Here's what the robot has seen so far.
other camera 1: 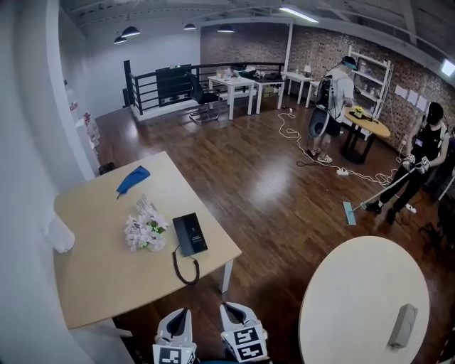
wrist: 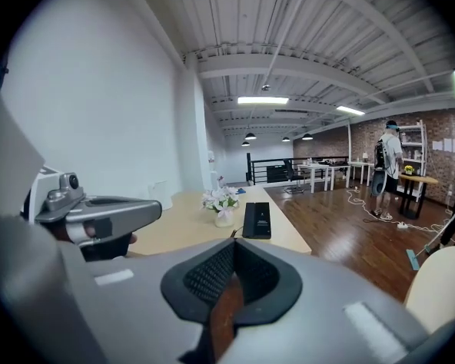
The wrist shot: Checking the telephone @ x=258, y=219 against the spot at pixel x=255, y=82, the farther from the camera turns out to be the spot at pixel x=255, y=82.
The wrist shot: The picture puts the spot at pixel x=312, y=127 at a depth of 14.5 feet.
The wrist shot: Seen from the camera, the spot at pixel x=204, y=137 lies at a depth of 6.1 feet.
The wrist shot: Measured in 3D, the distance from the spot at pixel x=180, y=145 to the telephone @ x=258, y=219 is 4.9 feet.
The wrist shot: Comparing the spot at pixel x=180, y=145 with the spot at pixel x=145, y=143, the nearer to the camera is the spot at pixel x=145, y=143.
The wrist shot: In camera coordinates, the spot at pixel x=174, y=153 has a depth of 4.5 feet.
